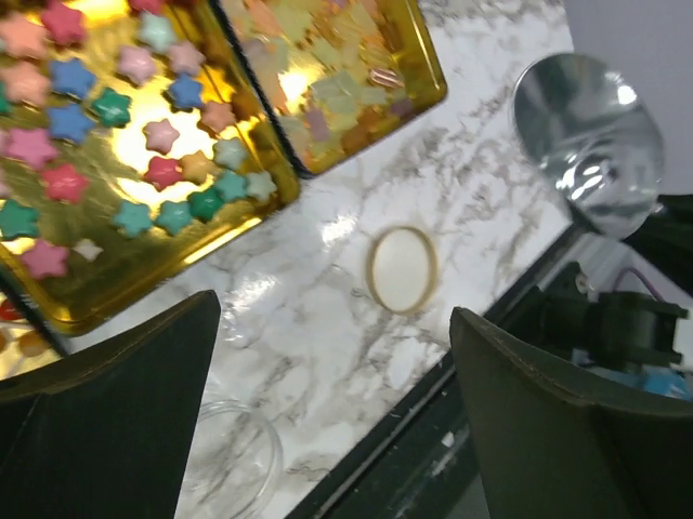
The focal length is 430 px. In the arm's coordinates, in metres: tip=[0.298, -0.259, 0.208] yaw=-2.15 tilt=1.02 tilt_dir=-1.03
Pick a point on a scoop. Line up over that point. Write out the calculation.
Scoop: pixel (586, 129)
Where the gripper would land: (188, 291)
Error right in the image ≈ 0.116 m
Error up in the image ≈ 0.081 m
Image right, in the arm's axes = (cos(yaw), sin(yaw)) = (cos(-2.15), sin(-2.15)) = (-0.547, -0.837)
Image up, in the arm's axes = (-sin(yaw), cos(yaw)) = (0.837, -0.547)
Move = error right × image right + error up × image up = 0.116 × (-0.547, -0.837) + 0.081 × (0.837, -0.547) = (0.004, -0.141) m
Target = tip + move = (0.298, -0.259) + (0.004, -0.141) = (0.302, -0.400) m
Distance to move = √(0.004² + (-0.141)²) = 0.141 m
Lined up to begin with (within 0.02 m)? 0.141 ≥ 0.02, so no
